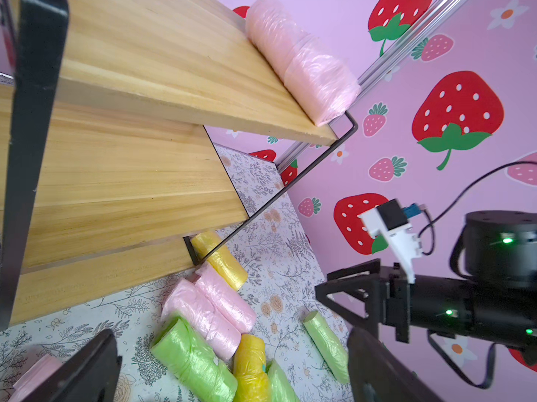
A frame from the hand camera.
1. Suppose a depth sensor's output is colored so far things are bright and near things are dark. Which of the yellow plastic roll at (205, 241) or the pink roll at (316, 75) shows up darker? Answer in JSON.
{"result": "the pink roll"}
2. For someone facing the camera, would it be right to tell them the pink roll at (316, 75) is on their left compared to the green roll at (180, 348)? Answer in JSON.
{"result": "yes"}
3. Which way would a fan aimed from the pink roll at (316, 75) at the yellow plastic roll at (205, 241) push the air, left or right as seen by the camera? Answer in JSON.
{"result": "left"}
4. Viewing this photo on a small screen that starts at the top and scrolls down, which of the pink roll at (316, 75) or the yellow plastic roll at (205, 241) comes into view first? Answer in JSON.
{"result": "the pink roll"}
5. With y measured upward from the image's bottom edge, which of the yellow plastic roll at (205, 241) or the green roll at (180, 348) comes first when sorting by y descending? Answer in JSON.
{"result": "the yellow plastic roll"}
